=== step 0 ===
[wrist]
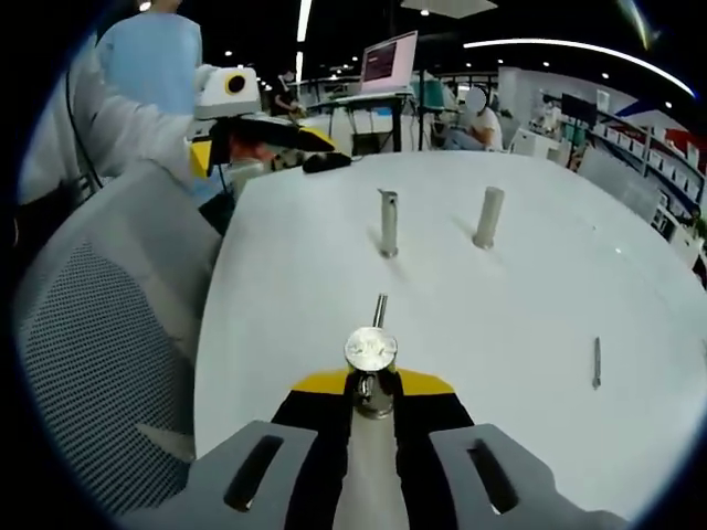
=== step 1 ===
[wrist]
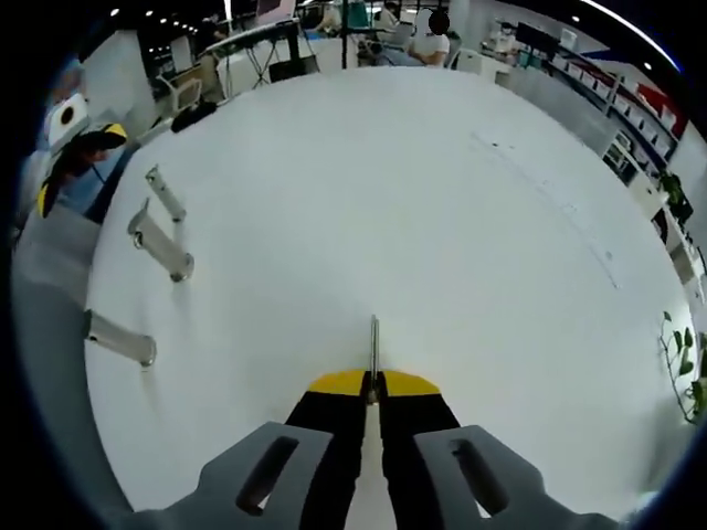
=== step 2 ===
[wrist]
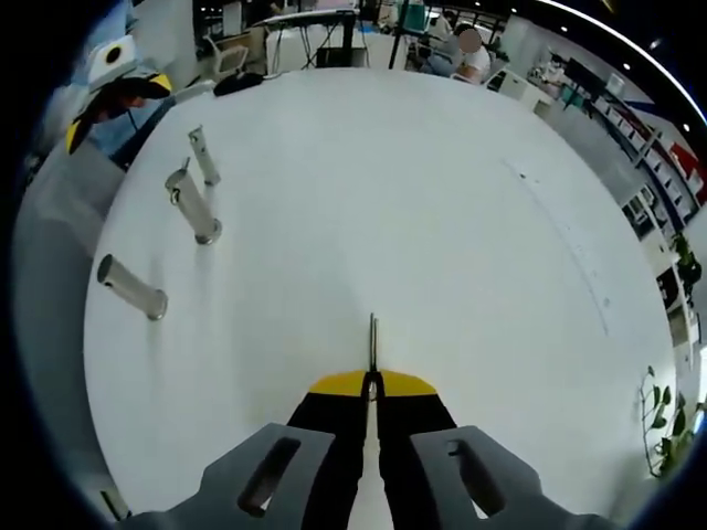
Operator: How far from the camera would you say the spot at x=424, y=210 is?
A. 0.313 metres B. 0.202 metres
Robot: B
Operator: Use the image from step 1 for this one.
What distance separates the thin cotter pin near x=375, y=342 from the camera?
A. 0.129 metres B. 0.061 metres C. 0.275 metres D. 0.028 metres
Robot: A
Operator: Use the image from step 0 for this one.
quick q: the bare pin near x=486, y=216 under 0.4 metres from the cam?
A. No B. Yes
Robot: B
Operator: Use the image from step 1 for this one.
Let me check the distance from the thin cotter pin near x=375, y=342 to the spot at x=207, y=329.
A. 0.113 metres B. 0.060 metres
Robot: A
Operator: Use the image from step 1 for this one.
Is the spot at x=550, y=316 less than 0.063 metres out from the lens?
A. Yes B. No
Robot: B
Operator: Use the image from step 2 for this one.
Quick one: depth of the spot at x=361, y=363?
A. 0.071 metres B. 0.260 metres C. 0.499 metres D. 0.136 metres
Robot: D
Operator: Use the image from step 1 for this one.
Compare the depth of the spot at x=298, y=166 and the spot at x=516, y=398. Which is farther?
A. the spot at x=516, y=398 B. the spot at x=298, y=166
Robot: B
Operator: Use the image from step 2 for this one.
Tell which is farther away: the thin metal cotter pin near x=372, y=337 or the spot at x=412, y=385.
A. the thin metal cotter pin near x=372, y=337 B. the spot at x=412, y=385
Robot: A
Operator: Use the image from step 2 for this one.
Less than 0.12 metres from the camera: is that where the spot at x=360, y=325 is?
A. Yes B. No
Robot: B
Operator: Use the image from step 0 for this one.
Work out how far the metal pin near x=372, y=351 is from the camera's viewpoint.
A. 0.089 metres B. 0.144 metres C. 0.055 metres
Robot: A
